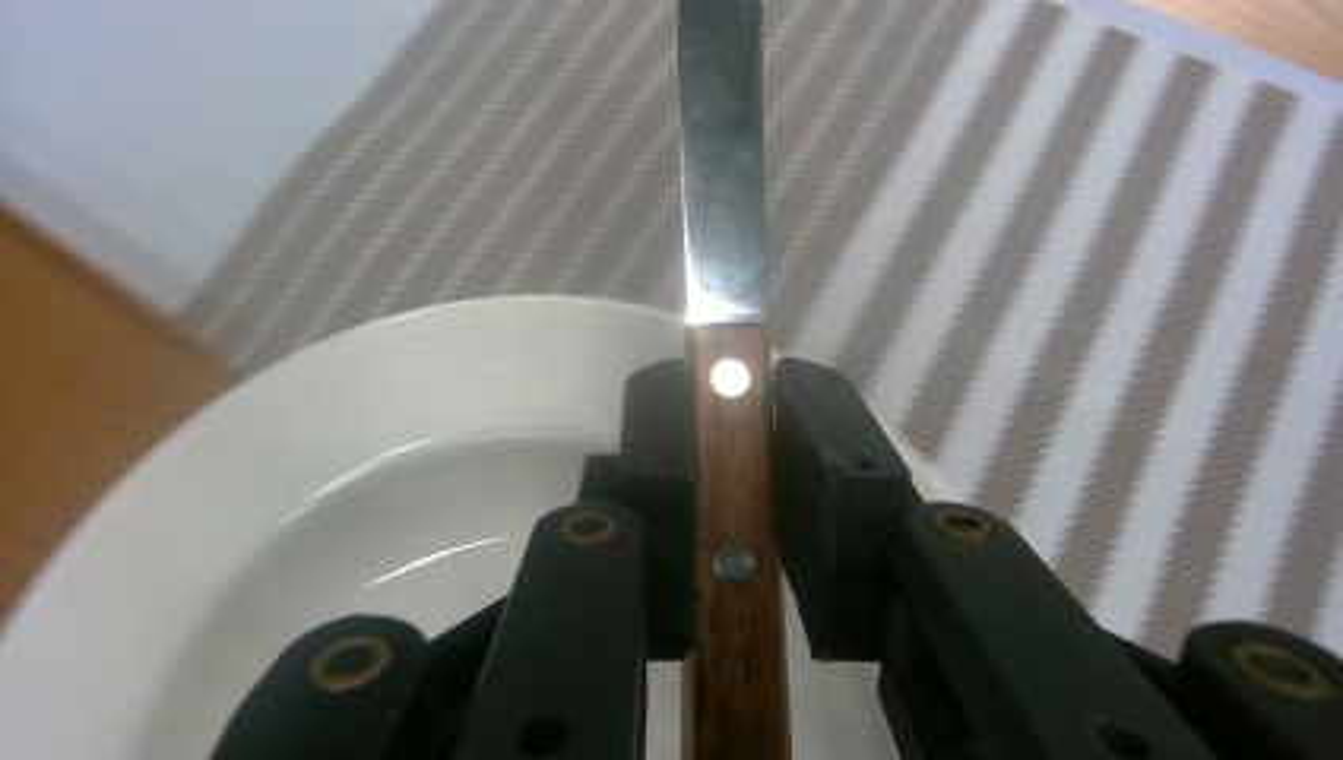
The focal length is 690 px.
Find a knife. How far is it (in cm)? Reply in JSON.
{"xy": [733, 682], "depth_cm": 8.4}
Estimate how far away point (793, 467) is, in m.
0.085
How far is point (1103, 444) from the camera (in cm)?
16.9
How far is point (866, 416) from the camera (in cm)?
8.6
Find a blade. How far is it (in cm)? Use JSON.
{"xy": [707, 207], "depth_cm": 9.5}
